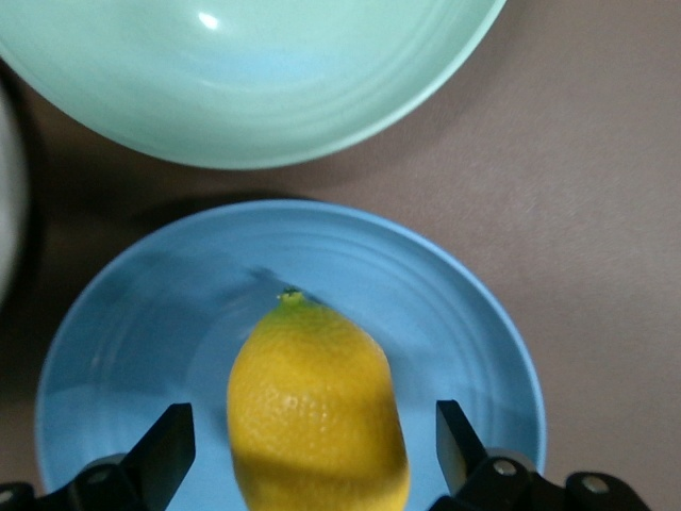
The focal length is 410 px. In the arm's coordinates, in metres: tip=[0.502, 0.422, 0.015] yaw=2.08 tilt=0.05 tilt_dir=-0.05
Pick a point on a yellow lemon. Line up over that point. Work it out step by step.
Yellow lemon: pixel (317, 410)
Going straight down, the gripper lands at: (316, 407)
Gap right in the picture ≈ 0.003 m
Gap up in the picture ≈ 0.020 m
Picture right, in the arm's axes = (cos(yaw), sin(yaw)) = (cos(2.08), sin(2.08)) = (-0.487, 0.873)
Picture up, in the arm's axes = (-sin(yaw), cos(yaw)) = (-0.873, -0.487)
Move = gap right · picture right + gap up · picture up = 0.003 · (-0.487, 0.873) + 0.020 · (-0.873, -0.487) = (-0.019, -0.007) m
Goal = tip + move = (0.502, 0.422) + (-0.019, -0.007) = (0.483, 0.415) m
Distance to move = √((-0.019)² + (-0.007)²) = 0.02025 m
Lined up to begin with (within 0.02 m)? 0.02025 ≥ 0.02, so no
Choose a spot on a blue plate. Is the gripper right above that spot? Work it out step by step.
Blue plate: pixel (138, 340)
Going straight down, the gripper lands at: (316, 407)
Gap right in the picture ≈ -0.069 m
Gap up in the picture ≈ 0.028 m
Picture right, in the arm's axes = (cos(yaw), sin(yaw)) = (cos(2.08), sin(2.08)) = (-0.487, 0.873)
Picture up, in the arm's axes = (-sin(yaw), cos(yaw)) = (-0.873, -0.487)
Move = gap right · picture right + gap up · picture up = -0.069 · (-0.487, 0.873) + 0.028 · (-0.873, -0.487) = (0.009, -0.074) m
Goal = tip + move = (0.502, 0.422) + (0.009, -0.074) = (0.511, 0.348) m
Distance to move = √(0.009² + (-0.074)²) = 0.075 m
Lined up (within 0.02 m)? 0.075 ≥ 0.02, so no
